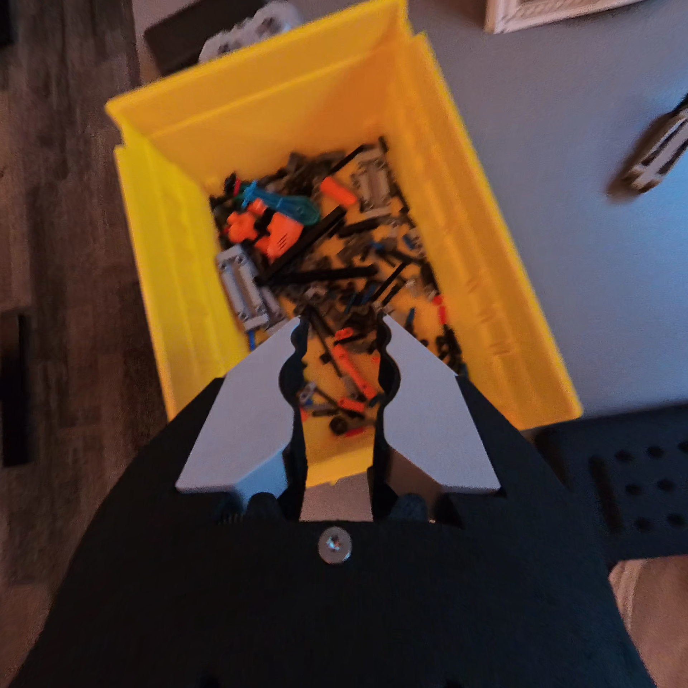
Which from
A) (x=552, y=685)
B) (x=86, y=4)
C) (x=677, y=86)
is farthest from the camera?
(x=86, y=4)

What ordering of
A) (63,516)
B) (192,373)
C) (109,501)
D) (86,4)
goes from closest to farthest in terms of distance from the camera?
(109,501) → (192,373) → (63,516) → (86,4)

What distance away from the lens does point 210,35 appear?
0.292m

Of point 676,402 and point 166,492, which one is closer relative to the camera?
point 166,492

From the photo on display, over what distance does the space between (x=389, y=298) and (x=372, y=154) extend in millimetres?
129

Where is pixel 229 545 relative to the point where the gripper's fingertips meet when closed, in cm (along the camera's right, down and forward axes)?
(-1.9, 4.9, -10.3)

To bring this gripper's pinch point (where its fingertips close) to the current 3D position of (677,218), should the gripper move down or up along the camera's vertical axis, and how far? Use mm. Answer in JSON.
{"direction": "up", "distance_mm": 93}

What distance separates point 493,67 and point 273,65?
0.223 m

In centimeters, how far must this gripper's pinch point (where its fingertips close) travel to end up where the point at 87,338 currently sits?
133.6

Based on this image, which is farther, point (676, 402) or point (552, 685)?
point (676, 402)

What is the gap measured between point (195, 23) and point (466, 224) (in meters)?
0.357

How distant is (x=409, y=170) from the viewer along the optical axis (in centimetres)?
24.2

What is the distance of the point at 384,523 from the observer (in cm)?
5.3

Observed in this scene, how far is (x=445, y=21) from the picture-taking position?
0.956ft

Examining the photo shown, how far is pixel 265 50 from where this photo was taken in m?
0.192

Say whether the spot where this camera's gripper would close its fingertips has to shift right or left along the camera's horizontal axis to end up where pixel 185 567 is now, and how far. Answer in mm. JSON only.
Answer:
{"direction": "left", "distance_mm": 26}

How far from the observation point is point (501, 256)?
0.539 ft

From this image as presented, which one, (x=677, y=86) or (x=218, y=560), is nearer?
(x=218, y=560)

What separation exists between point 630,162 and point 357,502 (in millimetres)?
384

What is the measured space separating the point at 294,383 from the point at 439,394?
50 mm

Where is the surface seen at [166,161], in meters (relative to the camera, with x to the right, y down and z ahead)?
(-0.147, -0.151, 0.239)

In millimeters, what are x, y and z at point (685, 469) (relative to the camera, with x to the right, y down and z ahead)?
(245, 90, 207)

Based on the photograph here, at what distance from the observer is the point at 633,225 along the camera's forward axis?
0.821 ft

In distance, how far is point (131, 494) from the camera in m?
0.062

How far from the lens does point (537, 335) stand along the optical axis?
0.510ft

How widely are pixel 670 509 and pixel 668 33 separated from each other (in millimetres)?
413

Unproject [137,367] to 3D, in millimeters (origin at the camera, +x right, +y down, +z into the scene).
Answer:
(-751, 84, 1049)
